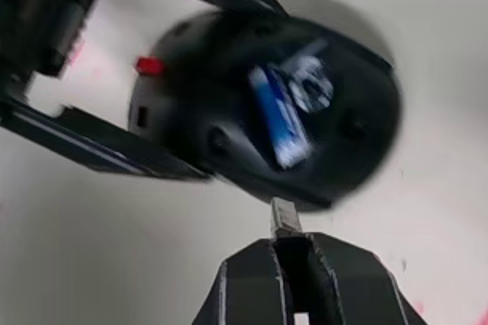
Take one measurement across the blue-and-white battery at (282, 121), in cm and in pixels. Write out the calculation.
True size ≈ 3.3 cm
Opposite edges: (264, 66), (297, 163)
Size in the image = sqrt((297 - 264)^2 + (163 - 66)^2) = 102 px
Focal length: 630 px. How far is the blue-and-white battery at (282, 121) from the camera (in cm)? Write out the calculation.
Depth = focal length * true size / size in the image = 630 * 3.3 / 102 = 20.4 cm
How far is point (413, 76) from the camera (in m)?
0.198
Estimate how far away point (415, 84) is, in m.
0.197
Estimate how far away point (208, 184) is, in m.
0.235
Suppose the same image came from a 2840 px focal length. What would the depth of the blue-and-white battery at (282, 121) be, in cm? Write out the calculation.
Depth = focal length * true size / size in the image = 2840 * 3.3 / 102 = 91.9 cm
